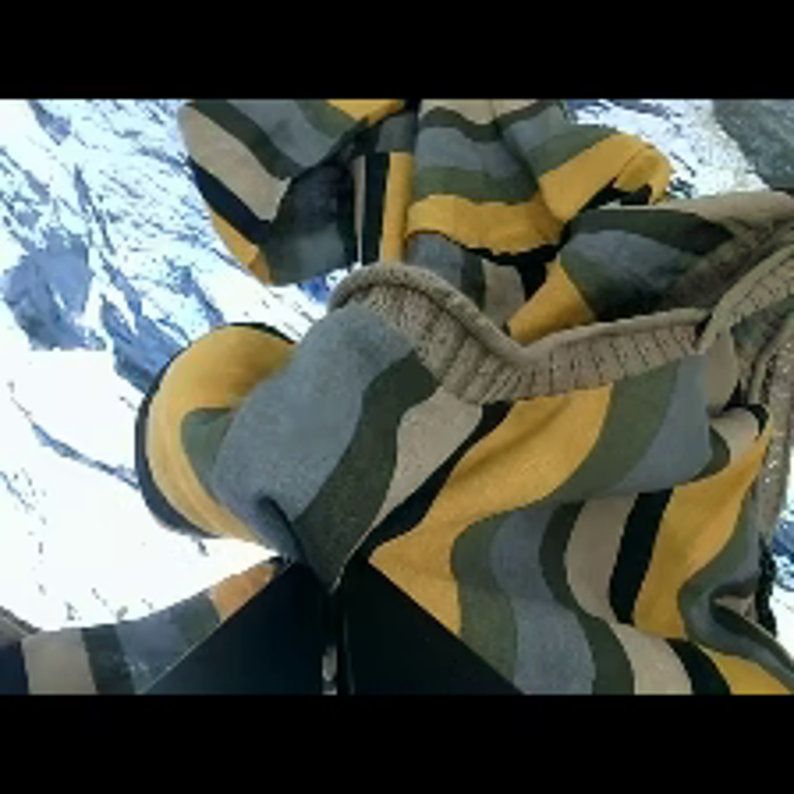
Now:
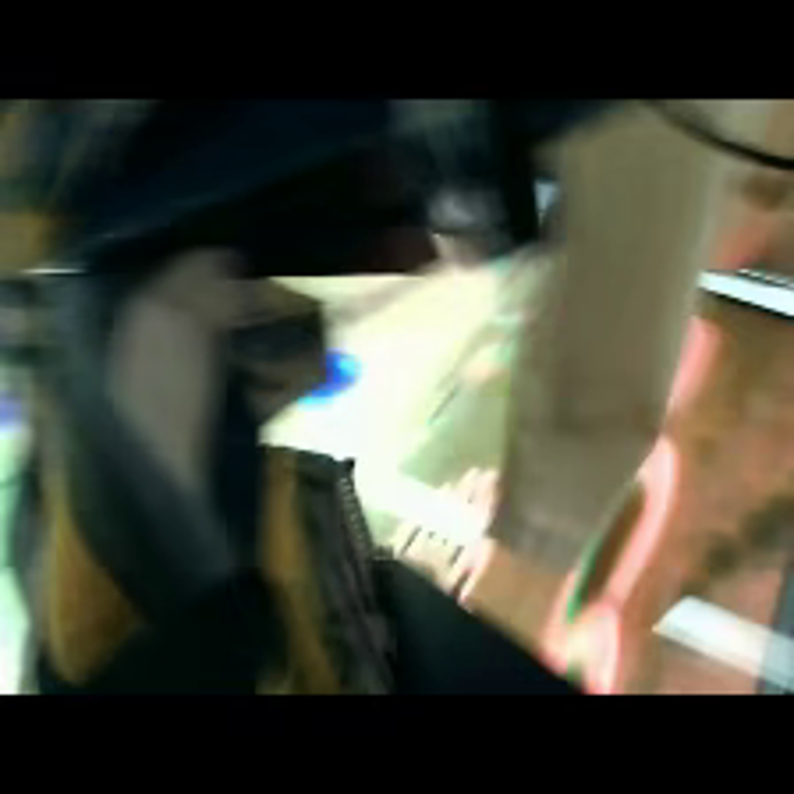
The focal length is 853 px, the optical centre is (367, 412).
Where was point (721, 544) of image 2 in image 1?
out of view
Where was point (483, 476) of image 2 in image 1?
out of view
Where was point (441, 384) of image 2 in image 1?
out of view
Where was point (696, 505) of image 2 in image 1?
out of view
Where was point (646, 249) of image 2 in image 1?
out of view
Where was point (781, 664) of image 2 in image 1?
out of view
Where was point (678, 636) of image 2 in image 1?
out of view
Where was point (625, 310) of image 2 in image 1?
out of view
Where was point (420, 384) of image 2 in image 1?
out of view
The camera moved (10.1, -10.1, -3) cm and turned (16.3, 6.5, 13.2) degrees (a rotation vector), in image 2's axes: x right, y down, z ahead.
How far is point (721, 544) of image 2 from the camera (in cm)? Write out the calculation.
Match in image 1: out of view, so can't triangulate
Depth by eye: about 55.8 cm
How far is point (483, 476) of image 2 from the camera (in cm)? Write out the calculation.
Match in image 1: out of view, so can't triangulate
Depth by eye: about 59.9 cm
